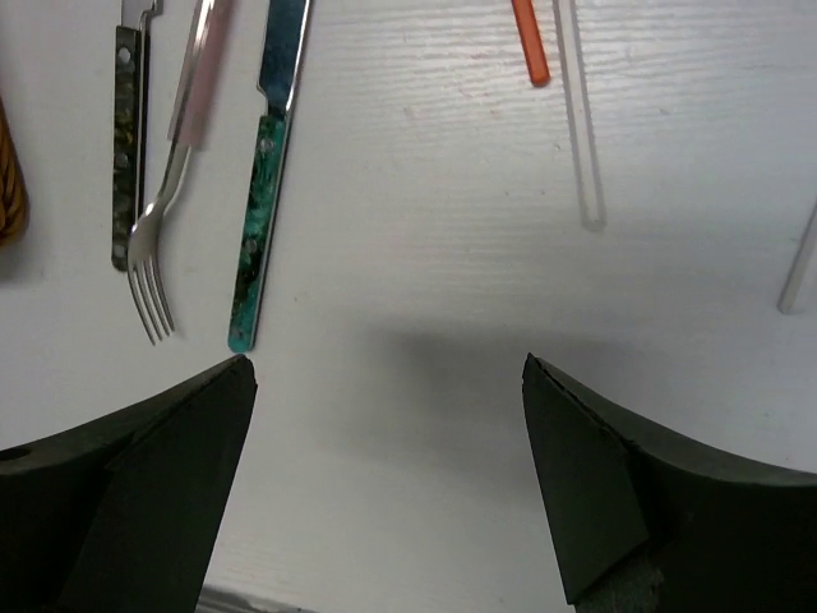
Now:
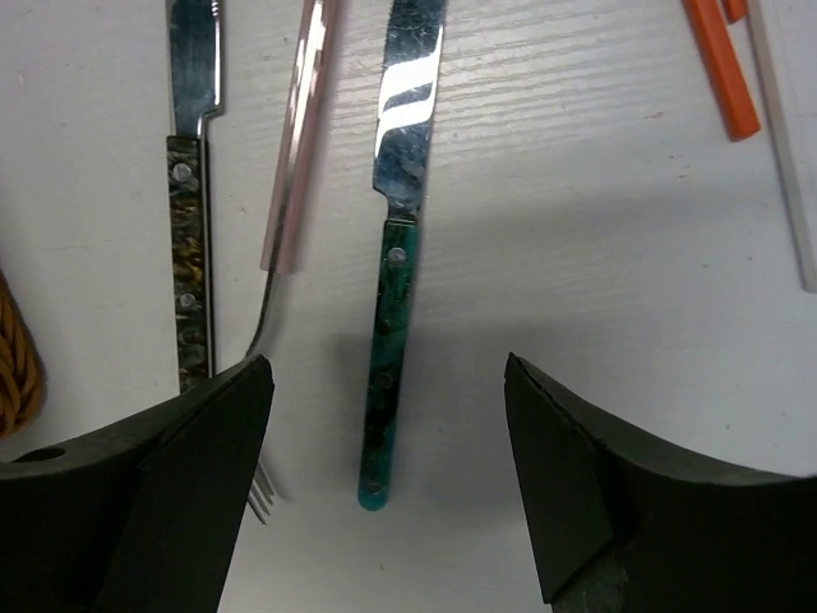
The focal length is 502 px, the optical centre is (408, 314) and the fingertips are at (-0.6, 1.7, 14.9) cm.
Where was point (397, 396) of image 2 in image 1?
[260, 262]
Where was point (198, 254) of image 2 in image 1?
[132, 123]
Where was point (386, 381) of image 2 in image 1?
[253, 247]
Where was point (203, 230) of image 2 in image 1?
[138, 104]
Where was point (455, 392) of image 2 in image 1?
[306, 269]
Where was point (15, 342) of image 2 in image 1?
[8, 172]
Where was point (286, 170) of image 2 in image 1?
[191, 60]
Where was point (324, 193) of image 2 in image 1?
[227, 89]
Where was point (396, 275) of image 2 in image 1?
[265, 161]
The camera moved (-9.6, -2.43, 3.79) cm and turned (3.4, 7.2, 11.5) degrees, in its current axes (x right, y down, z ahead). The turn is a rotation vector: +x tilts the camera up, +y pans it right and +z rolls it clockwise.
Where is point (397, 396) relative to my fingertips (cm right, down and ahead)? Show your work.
Match in image 1: (260, 262)
Lens distortion: small
Corrected for the turn = (260, 262) rotated by (-3.4, -7.2, -11.5) degrees = (184, 328)
Shift in x = 184 - 397 = -213 px
Pixels from centre = 184 - 408 = -224 px
Depth = (focal length × move right - pixels from centre × move ahead) / shift = (502 × (-9.6) - (-224) × 3.79) / (-213) = (-4819.2 - (-848.96)) / (-213) = -3970.24 / (-213) = 18.6 cm
Right of the camera = (x - centre x) × depth / focal length = (397 - 408) × 18.6 / 502 = -0.4 cm
Down from the camera = (y - centre y) × depth / focal length = (396 - 314) × 18.6 / 502 = 3.0 cm
Offset = (right, down, depth) - fingertips = (-0.4, 3.0, 18.6) - (-0.6, 1.7, 14.9) = (0.2, 1.3, 3.7) cm
If I closed now, would that point be between the fingertips? no
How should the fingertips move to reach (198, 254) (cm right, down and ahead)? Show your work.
Match in image 1: (132, 123)
Lens distortion: small
Corrected for the turn = (132, 123) rotated by (-3.4, -7.2, -11.5) degrees = (17, 210)
Shift in x = 17 - 198 = -181 px
Pixels from centre = 17 - 408 = -391 px
Depth = (focal length × move right - pixels from centre × move ahead) / shift = (502 × (-9.6) - (-391) × 3.79) / (-181) = (-4819.2 - (-1481.89)) / (-181) = -3337.31 / (-181) = 18.4 cm
Right of the camera = (x - centre x) × depth / focal length = (198 - 408) × 18.4 / 502 = -7.7 cm
Down from the camera = (y - centre y) × depth / focal length = (254 - 314) × 18.4 / 502 = -2.2 cm
Offset = (right, down, depth) - fingertips = (-7.7, -2.2, 18.4) - (-0.6, 1.7, 14.9) = (-7.1, -3.9, 3.5) cm
If I closed now, would that point be between the fingertips? no
